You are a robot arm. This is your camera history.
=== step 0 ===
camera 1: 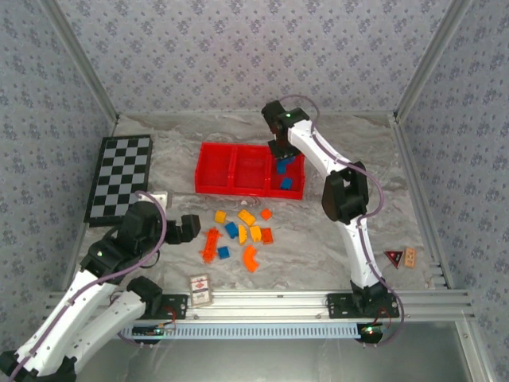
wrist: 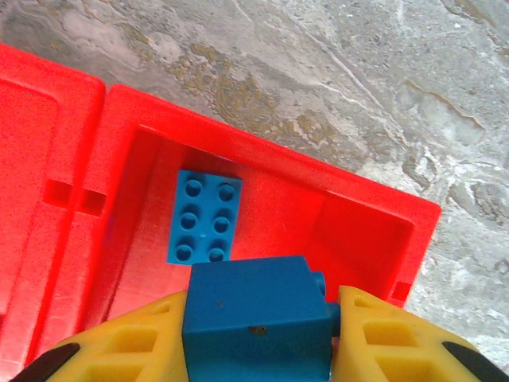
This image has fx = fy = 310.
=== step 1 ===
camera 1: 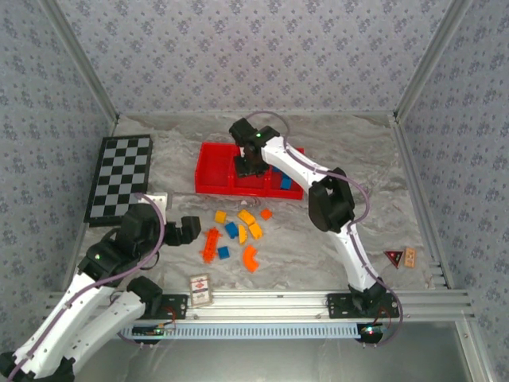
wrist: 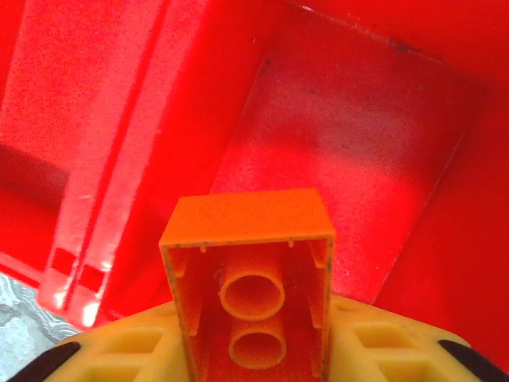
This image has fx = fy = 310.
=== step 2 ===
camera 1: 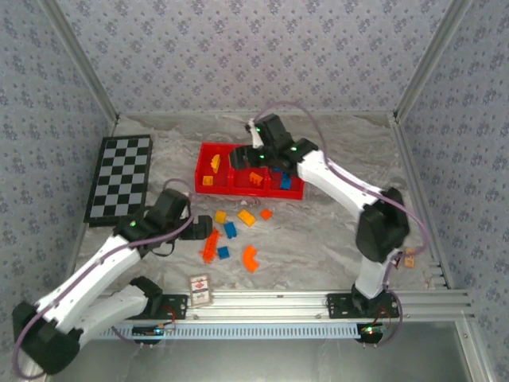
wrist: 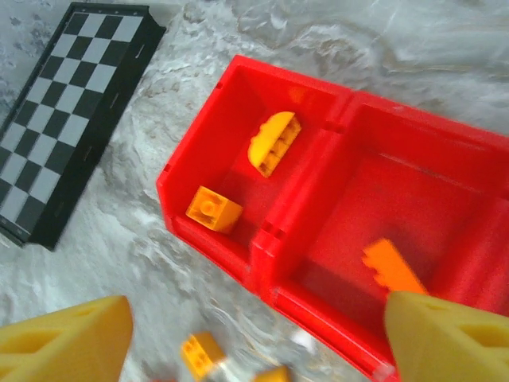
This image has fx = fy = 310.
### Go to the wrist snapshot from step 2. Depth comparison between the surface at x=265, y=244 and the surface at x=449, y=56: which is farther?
surface at x=449, y=56

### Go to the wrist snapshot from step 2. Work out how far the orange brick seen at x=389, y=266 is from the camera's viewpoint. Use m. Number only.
0.230

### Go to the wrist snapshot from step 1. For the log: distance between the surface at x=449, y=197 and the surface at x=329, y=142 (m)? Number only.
0.055

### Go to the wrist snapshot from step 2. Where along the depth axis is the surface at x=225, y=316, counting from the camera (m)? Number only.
0.301

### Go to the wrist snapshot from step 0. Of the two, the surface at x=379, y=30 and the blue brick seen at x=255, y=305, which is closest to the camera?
blue brick seen at x=255, y=305

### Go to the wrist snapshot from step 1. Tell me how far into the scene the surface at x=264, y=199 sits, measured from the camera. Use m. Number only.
0.069

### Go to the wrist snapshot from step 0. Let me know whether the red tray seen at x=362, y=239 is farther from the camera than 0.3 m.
Nope

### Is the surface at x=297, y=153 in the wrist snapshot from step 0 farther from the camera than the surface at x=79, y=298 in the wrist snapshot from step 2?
Nope

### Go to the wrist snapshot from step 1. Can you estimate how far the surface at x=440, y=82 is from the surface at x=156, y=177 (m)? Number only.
0.127

